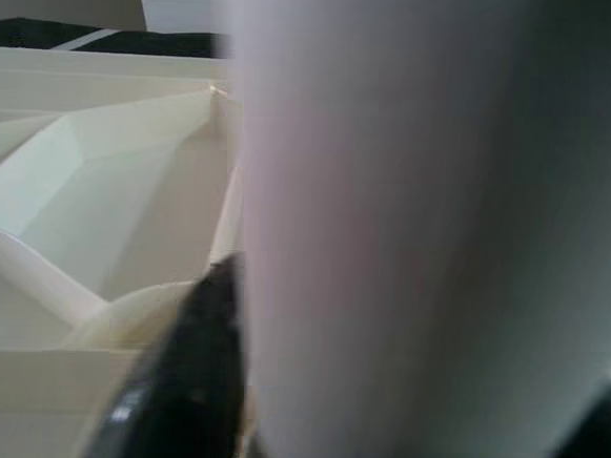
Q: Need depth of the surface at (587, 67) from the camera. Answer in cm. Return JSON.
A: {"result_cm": 4.4}
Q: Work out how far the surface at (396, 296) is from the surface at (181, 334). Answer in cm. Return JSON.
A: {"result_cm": 3.4}
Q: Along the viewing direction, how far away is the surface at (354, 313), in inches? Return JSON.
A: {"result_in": 2.5}
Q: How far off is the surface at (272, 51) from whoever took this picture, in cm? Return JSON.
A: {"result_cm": 6.1}
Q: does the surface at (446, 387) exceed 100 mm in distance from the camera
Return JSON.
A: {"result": false}
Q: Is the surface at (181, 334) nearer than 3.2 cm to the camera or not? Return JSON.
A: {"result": false}
